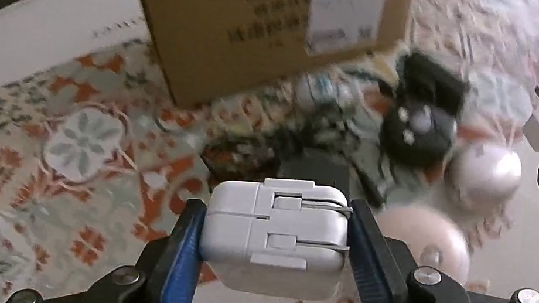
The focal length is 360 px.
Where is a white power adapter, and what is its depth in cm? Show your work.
Location: (271, 236)
Edges: (203, 228), (346, 244)
Apparent size = √((346 − 203)² + (244 − 228)²) = 144 px
Physical size ≈ 4.2 cm
Distance = focal length × physical size / apparent size = 360 × 4.2 / 144 = 10.5 cm
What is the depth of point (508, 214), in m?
0.21
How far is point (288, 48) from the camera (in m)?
0.29
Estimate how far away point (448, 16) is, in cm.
39.3
